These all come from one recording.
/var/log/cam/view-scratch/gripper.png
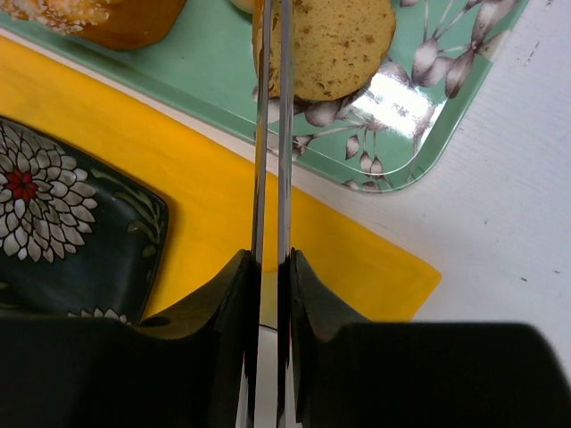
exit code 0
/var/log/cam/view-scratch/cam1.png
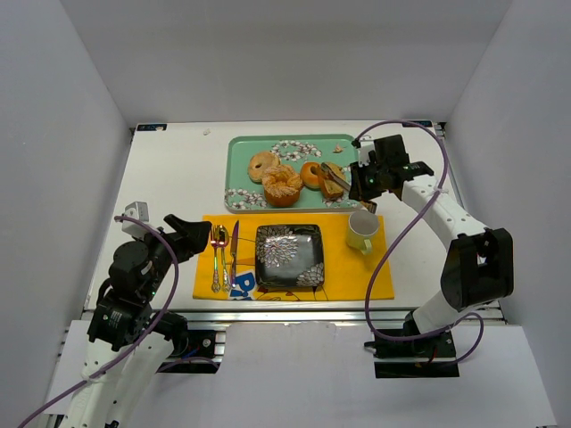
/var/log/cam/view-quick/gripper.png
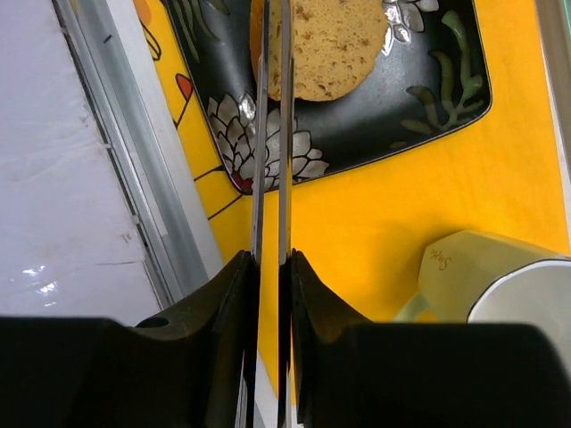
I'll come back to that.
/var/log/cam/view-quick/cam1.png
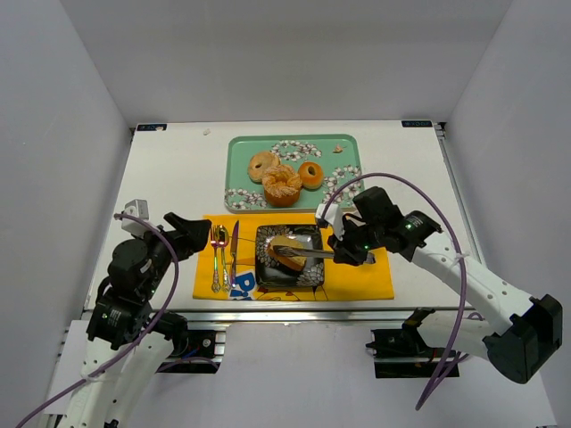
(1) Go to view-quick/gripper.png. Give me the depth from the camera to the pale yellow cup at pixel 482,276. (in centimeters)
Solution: 18.1 cm
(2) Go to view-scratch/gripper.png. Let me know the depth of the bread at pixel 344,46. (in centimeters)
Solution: 20.6 cm
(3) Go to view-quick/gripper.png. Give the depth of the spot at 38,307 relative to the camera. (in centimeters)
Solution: 31.0 cm
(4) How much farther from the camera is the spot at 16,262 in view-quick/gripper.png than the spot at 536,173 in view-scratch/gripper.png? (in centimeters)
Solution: 6.6 cm
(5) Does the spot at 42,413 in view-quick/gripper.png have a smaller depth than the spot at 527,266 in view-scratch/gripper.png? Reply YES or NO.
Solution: YES
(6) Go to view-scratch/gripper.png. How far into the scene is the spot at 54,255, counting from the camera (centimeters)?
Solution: 30.6 cm
